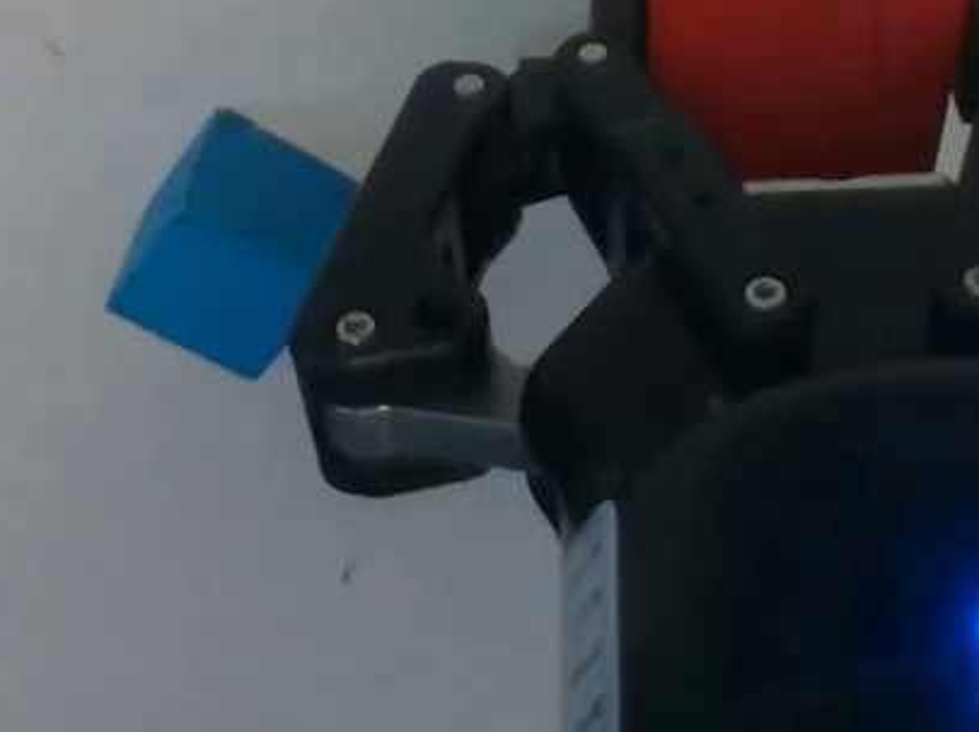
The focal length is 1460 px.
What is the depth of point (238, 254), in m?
0.413
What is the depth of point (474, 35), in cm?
42.7
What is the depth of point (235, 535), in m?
0.563
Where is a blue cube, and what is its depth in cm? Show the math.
Location: (245, 218)
Endpoints: (181, 344), (283, 141)
Size in pixels = √((283 - 181)² + (344 - 141)²) = 227 px
Actual size ≈ 6.7 cm
Distance from the camera = focal length · actual size / size in pixels = 1460 · 6.7 / 227 = 43.1 cm
